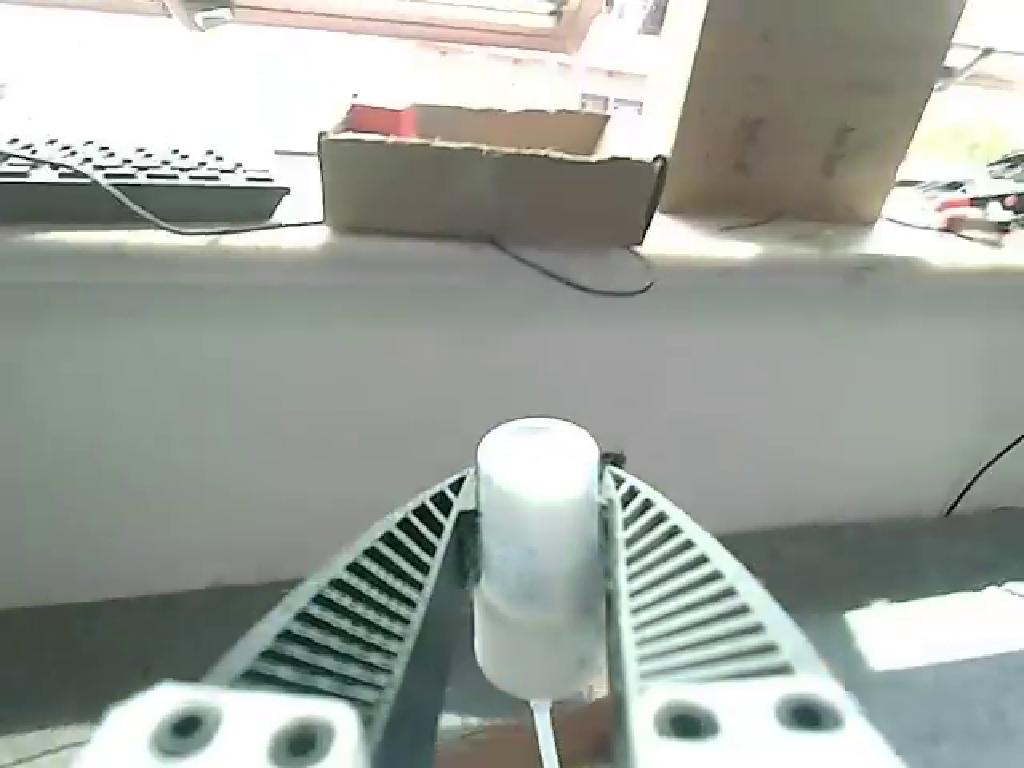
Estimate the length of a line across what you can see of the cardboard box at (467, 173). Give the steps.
Actual size ≈ 22.1 cm
Edge pixels: (321, 167), (658, 183)
Size in pixels = sqrt((658 - 321)^2 + (183 - 167)^2) = 337 px
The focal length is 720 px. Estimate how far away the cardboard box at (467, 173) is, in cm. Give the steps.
Distance from the camera = focal length * actual size / size in pixels = 720 * 22.1 / 337 = 47.2 cm
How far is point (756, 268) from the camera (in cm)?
52.4
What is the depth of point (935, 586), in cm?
62.4
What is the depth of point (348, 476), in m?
0.508
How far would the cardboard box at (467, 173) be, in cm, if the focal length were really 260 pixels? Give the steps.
Distance from the camera = focal length * actual size / size in pixels = 260 * 22.1 / 337 = 17.1 cm
